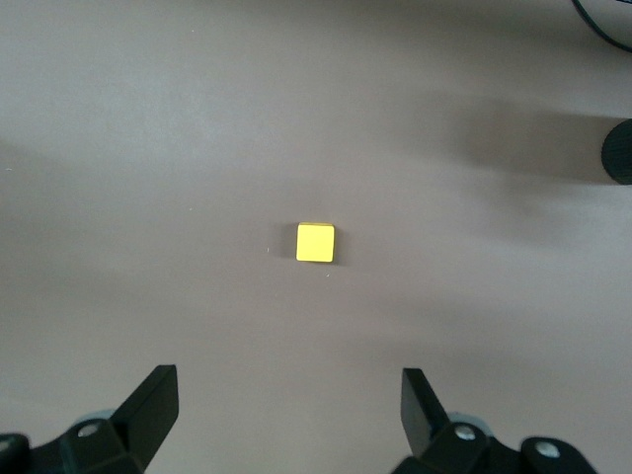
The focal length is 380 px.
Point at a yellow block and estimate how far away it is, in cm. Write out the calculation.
Location: (314, 237)
Edge pixels: (314, 260), (316, 223)
Apparent span = √((316 - 314)² + (260 - 223)²) = 37 px
True span ≈ 5.1 cm
Depth = focal length × true span / apparent span = 380 × 5.1 / 37 = 52.4 cm
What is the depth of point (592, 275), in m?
0.573
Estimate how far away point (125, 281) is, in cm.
58.5
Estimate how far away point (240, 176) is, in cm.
56.4
